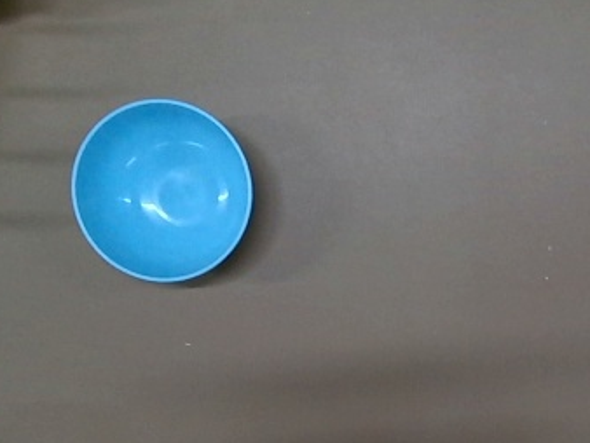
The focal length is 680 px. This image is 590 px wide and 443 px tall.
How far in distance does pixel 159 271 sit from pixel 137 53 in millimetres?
178

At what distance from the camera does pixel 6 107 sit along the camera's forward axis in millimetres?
601

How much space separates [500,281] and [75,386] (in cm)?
36.8

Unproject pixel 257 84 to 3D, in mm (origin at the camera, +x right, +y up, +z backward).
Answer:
(-28, 109, -568)

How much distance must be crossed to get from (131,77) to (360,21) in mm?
190

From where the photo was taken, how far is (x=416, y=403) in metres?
0.549

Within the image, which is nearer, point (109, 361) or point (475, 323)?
point (475, 323)

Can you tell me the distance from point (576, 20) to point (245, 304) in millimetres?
354

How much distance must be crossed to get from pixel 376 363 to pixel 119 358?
216 millimetres

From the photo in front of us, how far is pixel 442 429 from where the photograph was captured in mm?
545

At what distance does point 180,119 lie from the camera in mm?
540

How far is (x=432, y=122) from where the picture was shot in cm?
54.6

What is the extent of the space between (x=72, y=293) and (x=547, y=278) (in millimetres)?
395

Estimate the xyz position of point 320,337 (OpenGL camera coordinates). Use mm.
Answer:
(22, -97, -561)

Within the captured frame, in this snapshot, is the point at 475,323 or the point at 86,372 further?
the point at 86,372

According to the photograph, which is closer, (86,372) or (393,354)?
(393,354)

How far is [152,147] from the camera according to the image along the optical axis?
0.561 meters

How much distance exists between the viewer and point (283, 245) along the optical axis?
56.6cm

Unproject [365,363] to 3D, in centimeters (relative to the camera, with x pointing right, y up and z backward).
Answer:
(5.9, -11.9, -55.5)

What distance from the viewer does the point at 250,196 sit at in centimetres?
51.6

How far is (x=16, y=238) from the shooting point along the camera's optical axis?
60.1 cm
